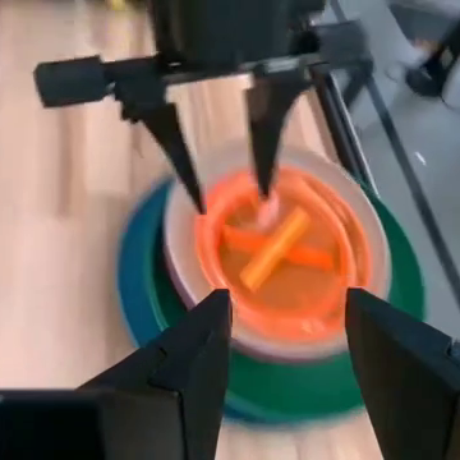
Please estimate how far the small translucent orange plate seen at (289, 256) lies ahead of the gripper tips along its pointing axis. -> Approx. 0.240 metres
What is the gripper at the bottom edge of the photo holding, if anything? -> Nothing, it looks empty
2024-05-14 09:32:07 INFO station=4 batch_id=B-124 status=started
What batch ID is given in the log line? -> The batch ID is B-124.
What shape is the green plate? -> Round
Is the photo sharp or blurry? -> Blurry
